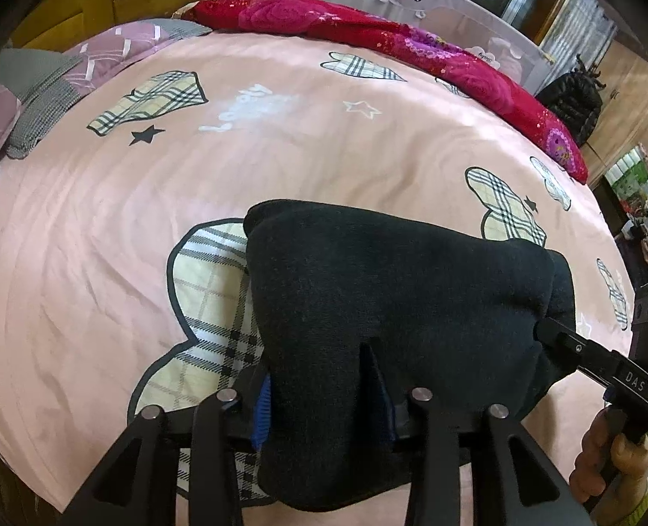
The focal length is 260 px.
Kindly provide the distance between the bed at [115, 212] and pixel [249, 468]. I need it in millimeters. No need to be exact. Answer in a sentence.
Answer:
The straight-line distance between the bed at [115, 212] and pixel [249, 468] is 227 mm.
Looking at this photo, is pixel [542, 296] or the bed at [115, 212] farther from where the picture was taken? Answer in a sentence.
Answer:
Comparing pixel [542, 296] with the bed at [115, 212], the object at greater depth is the bed at [115, 212].
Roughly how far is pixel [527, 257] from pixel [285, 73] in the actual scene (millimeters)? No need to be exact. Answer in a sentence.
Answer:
The vector from pixel [527, 257] to pixel [285, 73] has a length of 461 mm.
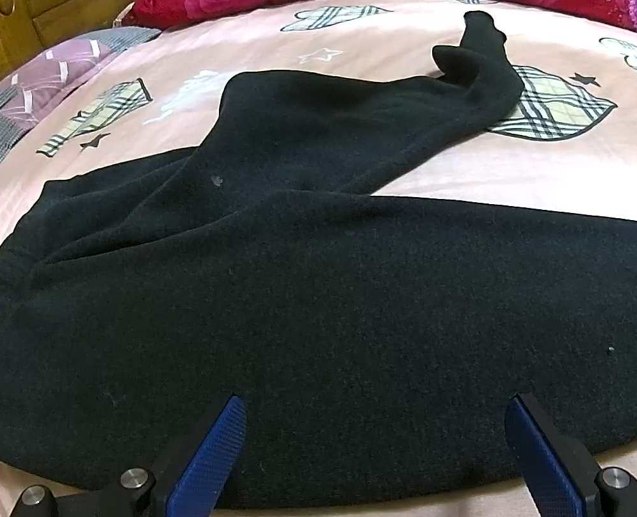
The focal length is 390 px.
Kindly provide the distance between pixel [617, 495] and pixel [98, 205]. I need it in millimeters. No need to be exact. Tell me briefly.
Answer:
The straight-line distance between pixel [617, 495] and pixel [98, 205] is 339 mm.
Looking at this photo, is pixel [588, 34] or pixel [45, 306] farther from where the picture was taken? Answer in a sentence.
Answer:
Comparing pixel [588, 34] with pixel [45, 306], the object at greater depth is pixel [588, 34].
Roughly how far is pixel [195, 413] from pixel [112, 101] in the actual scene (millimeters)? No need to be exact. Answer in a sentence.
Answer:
The vector from pixel [195, 413] to pixel [112, 101] has a length of 622 mm.
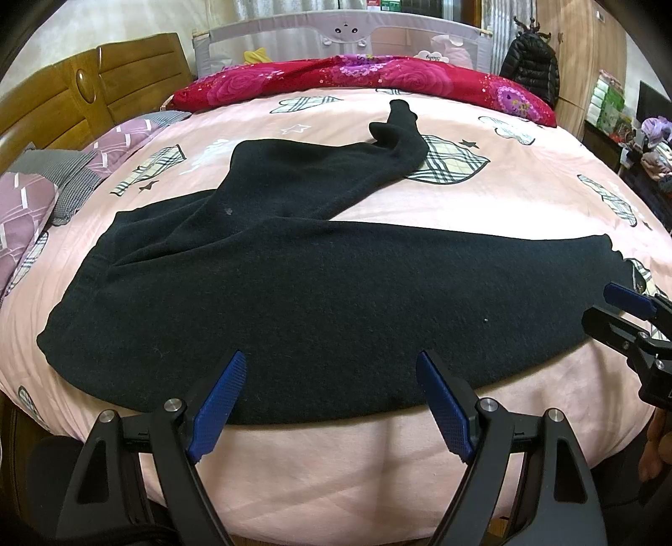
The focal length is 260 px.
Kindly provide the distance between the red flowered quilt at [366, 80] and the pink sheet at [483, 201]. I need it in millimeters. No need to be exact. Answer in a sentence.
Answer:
The straight-line distance between the red flowered quilt at [366, 80] and the pink sheet at [483, 201] is 819 mm.
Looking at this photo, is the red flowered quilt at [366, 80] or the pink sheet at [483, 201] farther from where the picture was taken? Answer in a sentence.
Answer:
Comparing the red flowered quilt at [366, 80] with the pink sheet at [483, 201], the object at greater depth is the red flowered quilt.
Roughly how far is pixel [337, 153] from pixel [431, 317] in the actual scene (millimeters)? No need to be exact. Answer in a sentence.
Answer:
The vector from pixel [337, 153] to pixel [431, 317] has a length of 299 mm.
